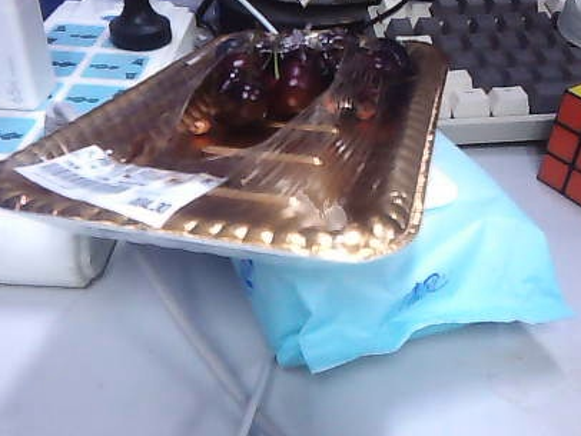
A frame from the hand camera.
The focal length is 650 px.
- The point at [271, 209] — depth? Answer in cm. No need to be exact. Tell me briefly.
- The range from the camera to the point at [271, 209] is 18 centimeters.
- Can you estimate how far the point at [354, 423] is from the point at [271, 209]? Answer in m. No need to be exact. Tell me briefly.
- Between the point at [271, 209] and the point at [354, 423], the distance is 0.10 meters.
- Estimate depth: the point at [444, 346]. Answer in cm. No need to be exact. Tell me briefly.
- From the lens, the point at [444, 346] is about 27 centimeters away.
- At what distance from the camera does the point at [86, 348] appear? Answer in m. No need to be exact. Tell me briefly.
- The estimated depth of the point at [86, 348] from the camera is 0.27 meters.
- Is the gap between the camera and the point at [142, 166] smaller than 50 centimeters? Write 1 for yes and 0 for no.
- 1
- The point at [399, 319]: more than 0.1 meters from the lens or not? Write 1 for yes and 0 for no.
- 1
